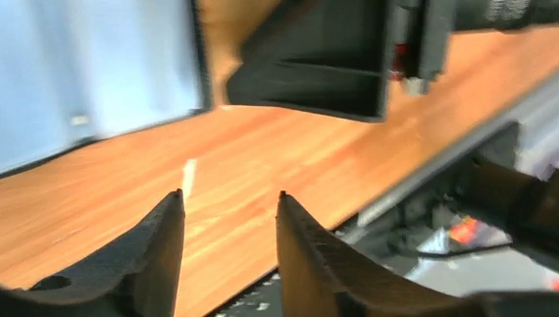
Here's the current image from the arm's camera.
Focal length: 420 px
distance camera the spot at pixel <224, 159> 11.0 in
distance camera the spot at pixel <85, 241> 9.3 in
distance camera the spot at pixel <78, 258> 9.3 in
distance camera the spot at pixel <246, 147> 11.3 in
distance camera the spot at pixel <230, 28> 9.9 in
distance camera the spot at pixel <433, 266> 20.1 in
